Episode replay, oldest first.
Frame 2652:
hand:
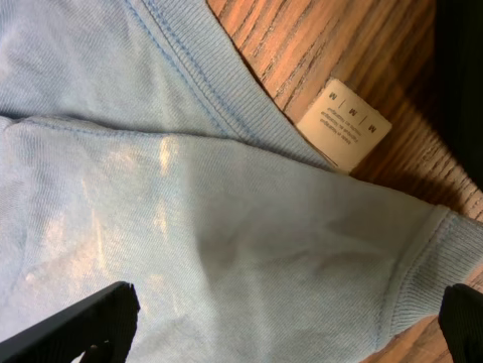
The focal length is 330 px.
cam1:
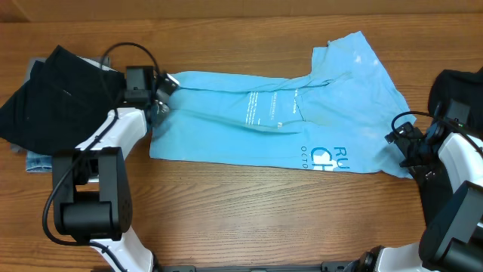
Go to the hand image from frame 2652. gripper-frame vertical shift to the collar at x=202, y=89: up: 52 millimetres
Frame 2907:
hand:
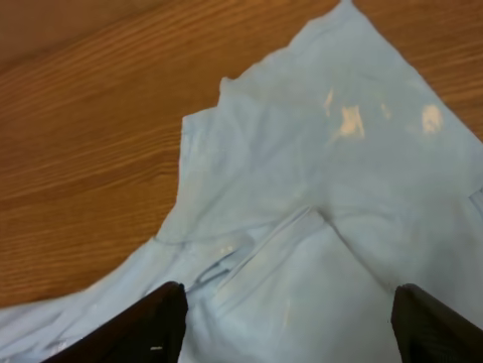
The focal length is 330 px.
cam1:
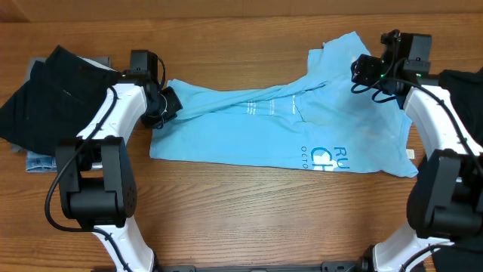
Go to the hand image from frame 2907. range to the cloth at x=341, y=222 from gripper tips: 122 millimetres
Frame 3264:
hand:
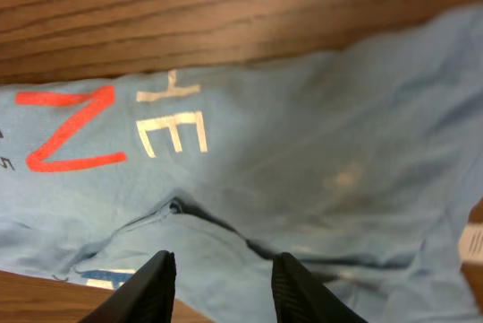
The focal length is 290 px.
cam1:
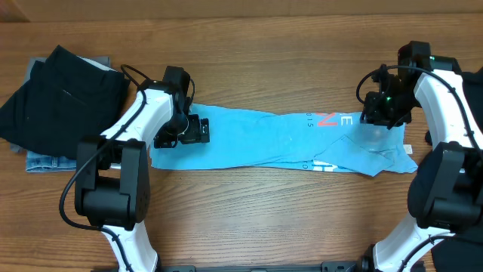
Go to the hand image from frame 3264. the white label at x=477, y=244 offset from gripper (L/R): right: 147 millimetres
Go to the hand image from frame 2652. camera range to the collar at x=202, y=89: 118 millimetres
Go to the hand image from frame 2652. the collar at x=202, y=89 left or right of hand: left
